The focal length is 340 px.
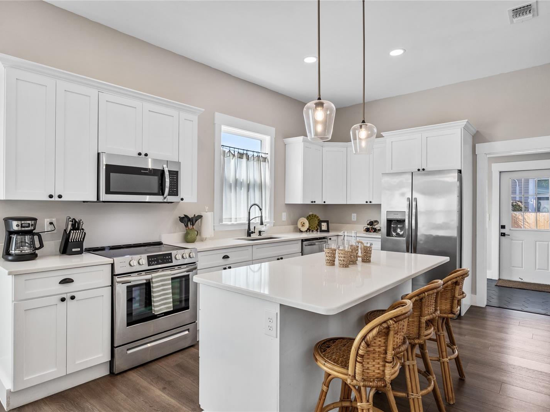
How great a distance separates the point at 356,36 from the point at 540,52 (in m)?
2.19

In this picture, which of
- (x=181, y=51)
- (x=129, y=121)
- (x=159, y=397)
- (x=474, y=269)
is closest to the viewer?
(x=159, y=397)

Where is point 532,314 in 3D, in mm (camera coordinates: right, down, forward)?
(3194, 1354, 4223)

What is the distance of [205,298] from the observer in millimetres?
2096

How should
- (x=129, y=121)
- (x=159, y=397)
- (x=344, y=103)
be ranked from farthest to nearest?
(x=344, y=103), (x=129, y=121), (x=159, y=397)

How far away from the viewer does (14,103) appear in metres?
2.45

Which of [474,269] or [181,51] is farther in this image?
[474,269]

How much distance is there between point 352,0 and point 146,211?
2.74 metres

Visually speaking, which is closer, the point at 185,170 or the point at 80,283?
the point at 80,283

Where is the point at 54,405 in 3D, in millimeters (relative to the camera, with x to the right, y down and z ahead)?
(-1492, 1351, 2329)

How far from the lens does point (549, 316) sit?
4159 millimetres

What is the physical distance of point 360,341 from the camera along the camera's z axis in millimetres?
1486

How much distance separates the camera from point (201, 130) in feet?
13.5

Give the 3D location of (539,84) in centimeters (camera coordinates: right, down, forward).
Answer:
(324, -150, 416)

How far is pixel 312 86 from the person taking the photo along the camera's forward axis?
4905 millimetres

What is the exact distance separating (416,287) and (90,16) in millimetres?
4686

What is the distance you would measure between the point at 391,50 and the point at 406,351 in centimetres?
316

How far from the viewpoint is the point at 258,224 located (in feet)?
15.9

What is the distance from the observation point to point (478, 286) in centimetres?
459

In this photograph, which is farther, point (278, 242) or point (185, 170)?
point (278, 242)

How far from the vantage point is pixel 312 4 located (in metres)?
2.90

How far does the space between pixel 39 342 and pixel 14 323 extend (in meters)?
0.21

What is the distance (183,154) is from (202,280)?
1.88 meters
